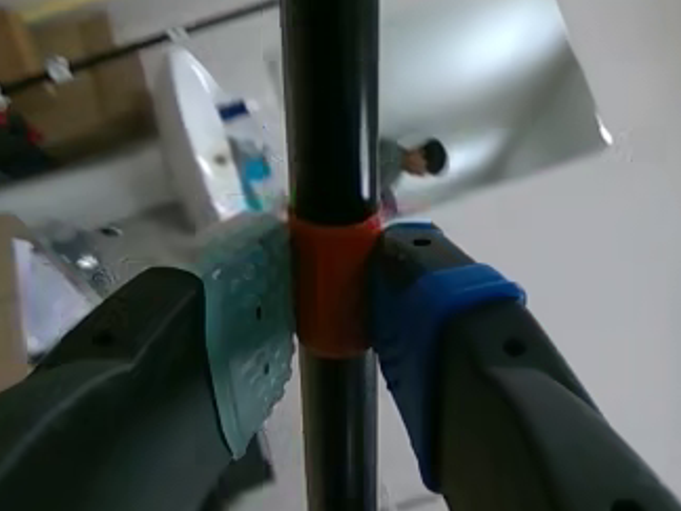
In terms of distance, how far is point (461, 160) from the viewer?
2465mm

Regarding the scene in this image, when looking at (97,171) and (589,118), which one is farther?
(589,118)

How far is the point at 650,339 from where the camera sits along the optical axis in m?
2.373

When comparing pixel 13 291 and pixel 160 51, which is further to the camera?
pixel 160 51

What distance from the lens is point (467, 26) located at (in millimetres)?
2491

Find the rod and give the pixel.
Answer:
(324,1)

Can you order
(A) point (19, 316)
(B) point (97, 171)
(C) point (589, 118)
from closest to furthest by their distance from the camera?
(A) point (19, 316) → (B) point (97, 171) → (C) point (589, 118)

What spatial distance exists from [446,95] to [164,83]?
33.36 inches

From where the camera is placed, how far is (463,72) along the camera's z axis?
8.148 feet

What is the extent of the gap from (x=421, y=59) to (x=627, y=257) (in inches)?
34.00

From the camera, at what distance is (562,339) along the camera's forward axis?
2.395 metres

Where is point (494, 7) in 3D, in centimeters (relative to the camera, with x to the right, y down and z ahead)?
(47.8, -76.8, 249.0)

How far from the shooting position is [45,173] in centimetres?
244.7

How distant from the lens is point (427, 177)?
2460 millimetres

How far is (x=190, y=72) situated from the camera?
224.1 cm

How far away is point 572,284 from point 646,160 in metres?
0.443

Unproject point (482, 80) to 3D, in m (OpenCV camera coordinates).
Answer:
(0.435, -0.535, 2.478)

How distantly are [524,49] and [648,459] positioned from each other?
1.278m
